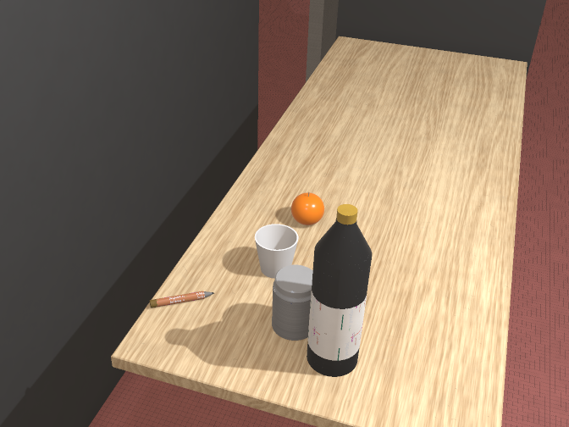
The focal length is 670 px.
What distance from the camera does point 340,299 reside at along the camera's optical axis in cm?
102.5

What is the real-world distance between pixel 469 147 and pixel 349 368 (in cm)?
86.2

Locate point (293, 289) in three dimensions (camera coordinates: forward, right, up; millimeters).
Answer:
(1127, 15, -127)

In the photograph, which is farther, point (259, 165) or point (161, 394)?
point (161, 394)

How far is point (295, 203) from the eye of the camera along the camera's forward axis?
1442 mm

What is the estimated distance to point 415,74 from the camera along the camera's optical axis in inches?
84.61

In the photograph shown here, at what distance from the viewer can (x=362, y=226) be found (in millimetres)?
1474

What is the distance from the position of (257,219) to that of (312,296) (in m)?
0.442

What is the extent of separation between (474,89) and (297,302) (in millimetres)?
1212

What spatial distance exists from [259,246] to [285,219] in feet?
0.714

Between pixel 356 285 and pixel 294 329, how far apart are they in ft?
0.657

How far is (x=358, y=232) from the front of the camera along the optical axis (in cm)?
99.5

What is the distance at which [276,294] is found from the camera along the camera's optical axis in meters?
1.145

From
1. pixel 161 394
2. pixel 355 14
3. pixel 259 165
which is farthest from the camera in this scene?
pixel 355 14

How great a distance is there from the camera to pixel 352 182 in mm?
1618

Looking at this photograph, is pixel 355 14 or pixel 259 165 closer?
pixel 259 165

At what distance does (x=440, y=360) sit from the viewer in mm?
1165

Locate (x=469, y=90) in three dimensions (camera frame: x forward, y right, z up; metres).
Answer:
(2.062, 0.564, 0.375)

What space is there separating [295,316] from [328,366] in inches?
3.95

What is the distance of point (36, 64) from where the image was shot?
50.59 inches

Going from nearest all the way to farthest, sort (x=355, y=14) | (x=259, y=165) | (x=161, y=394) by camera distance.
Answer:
(x=259, y=165), (x=161, y=394), (x=355, y=14)

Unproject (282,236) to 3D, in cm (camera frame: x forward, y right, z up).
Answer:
(134.4, -0.4, -4.7)
